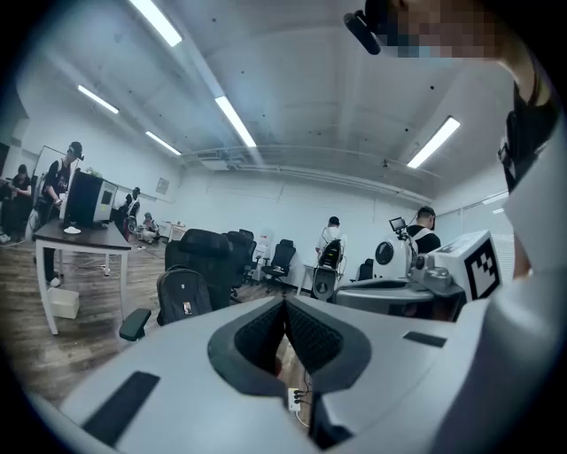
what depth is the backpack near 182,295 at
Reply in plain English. Around 0.61 m.
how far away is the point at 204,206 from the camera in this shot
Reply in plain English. Somewhere near 4.03 m.
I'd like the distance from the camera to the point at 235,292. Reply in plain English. Somewhere near 2.12 m.
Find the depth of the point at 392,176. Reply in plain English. 2.80 m from the camera.
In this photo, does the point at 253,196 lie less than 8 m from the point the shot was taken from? yes
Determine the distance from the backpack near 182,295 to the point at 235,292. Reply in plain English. Looks like 1.70 m.
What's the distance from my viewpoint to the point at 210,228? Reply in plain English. 3.80 m from the camera.
